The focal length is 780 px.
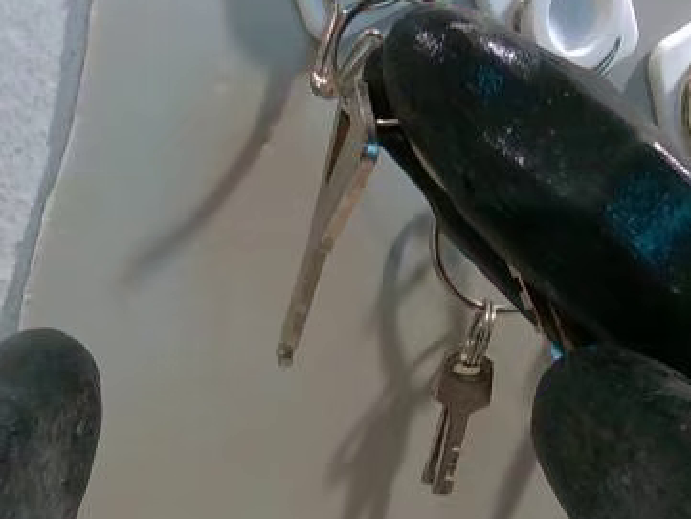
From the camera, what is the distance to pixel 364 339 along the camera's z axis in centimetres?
20.6

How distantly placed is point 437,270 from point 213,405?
0.227 ft

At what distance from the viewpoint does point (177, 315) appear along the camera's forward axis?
180mm

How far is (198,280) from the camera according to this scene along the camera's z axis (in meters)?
0.181

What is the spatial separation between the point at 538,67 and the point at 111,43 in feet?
0.295

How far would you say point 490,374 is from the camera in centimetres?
22.3

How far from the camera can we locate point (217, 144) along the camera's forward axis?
175 mm

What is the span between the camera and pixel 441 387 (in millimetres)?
221

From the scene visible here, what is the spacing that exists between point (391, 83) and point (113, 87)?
0.065 meters

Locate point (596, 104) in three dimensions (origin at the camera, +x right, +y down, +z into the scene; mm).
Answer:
(35, -22, 116)

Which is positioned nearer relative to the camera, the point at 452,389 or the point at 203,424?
the point at 203,424

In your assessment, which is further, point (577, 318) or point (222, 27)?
point (222, 27)

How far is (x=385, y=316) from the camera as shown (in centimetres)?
20.7

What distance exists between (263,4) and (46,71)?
4.9 centimetres

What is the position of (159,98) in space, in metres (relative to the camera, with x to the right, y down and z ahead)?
(-0.040, -0.035, 0.168)

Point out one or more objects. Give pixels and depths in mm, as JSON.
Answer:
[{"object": "small key", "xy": [454, 405], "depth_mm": 223}]

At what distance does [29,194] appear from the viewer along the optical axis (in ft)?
0.530

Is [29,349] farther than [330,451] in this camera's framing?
No
